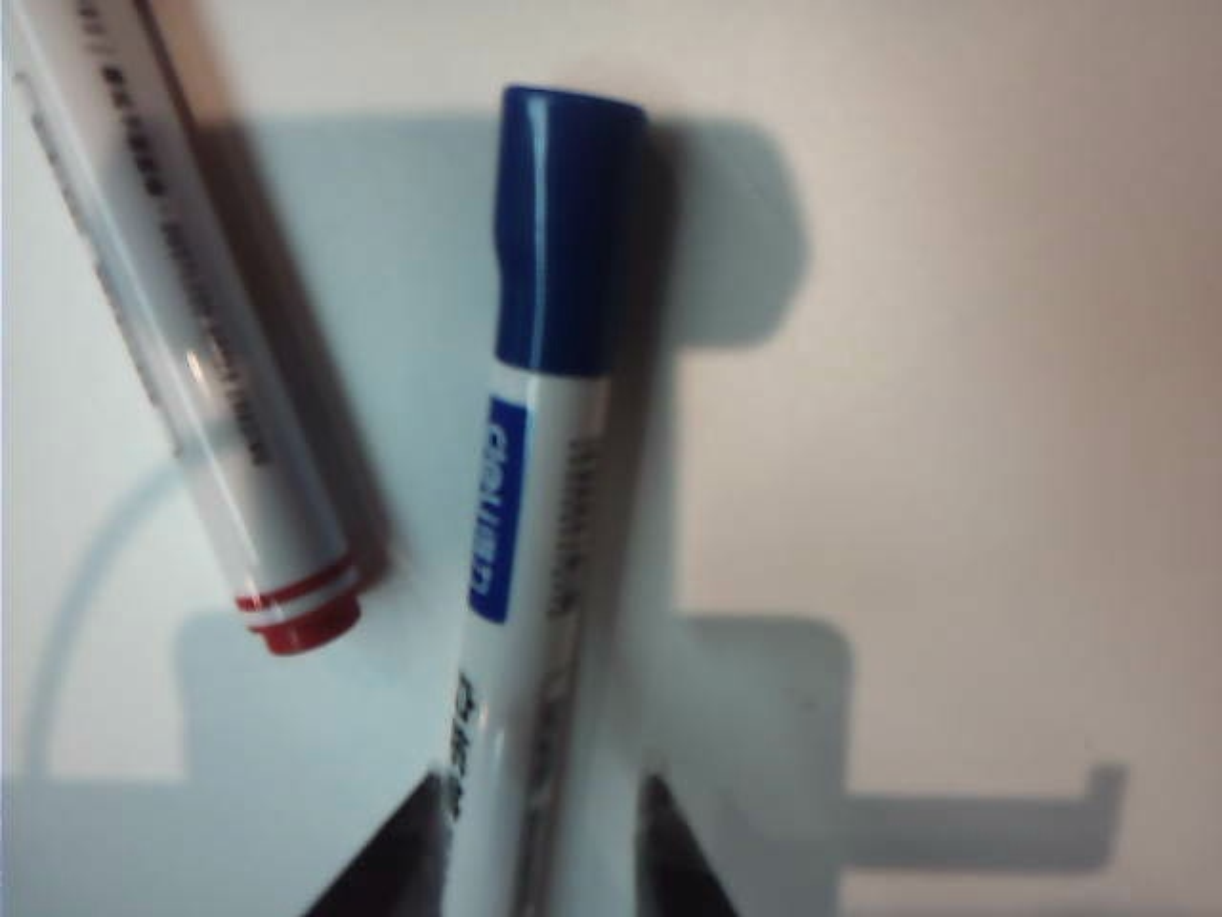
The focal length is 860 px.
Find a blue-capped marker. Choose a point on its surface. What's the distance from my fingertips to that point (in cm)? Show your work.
Where the fingertips would meet: pixel (542, 808), depth ~ 9.5 cm
Blue-capped marker: pixel (569, 144), depth ~ 9.7 cm
Forward = object depth - fingertip depth = 9.7 - 9.5 = 0.2 cm
Right of the fingertips ~ 0.3 cm
Down from the fingertips ~ -7.3 cm
Total distance = sqrt(forward**2 + right**2 + down**2) = sqrt(0.2**2 + 0.3**2 + (-7.3)**2) = 7.3 cm
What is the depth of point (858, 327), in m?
0.114
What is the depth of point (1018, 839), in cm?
13.4
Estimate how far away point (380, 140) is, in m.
0.111
